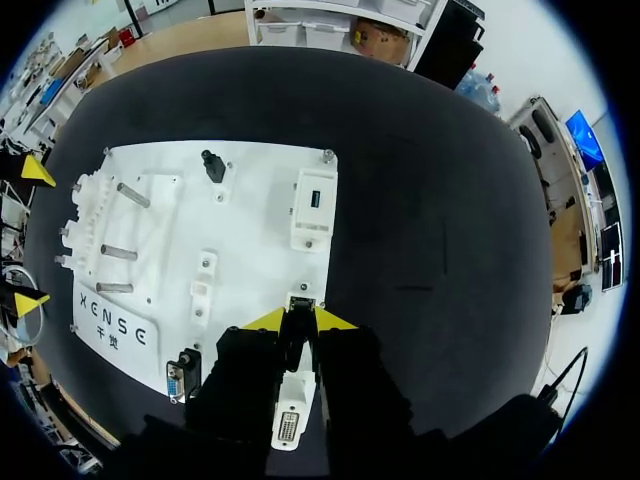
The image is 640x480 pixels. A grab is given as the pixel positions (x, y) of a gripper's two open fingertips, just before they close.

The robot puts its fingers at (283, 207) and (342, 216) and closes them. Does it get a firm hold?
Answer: Yes

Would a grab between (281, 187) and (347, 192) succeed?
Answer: Yes

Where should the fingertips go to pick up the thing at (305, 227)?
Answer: [[279, 208], [345, 215]]

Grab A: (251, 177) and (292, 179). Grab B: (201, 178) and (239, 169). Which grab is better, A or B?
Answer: B

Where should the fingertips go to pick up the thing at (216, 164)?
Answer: [[202, 175], [238, 174]]

